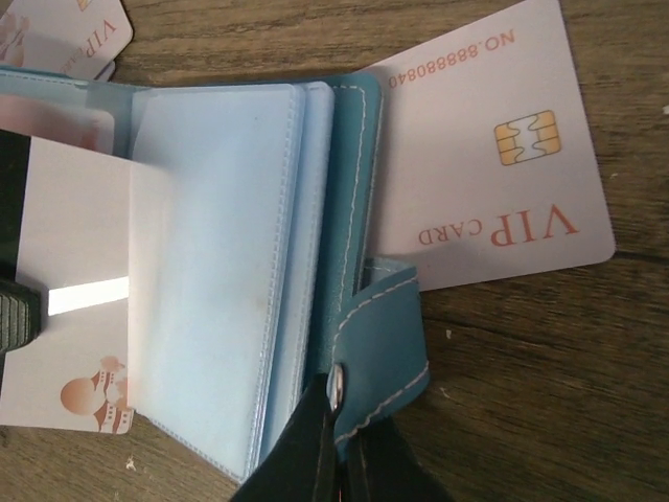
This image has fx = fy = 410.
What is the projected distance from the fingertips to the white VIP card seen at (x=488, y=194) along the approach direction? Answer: The white VIP card seen at (x=488, y=194) is 1.2 cm ahead.
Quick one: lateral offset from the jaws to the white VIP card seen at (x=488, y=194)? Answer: From here, 3.1 cm to the right.
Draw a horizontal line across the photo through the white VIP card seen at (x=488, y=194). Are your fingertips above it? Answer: No.
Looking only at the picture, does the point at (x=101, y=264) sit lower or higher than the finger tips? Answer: The point at (x=101, y=264) is higher in the picture.
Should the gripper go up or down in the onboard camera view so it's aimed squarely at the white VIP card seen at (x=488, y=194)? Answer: Up, in the camera frame.
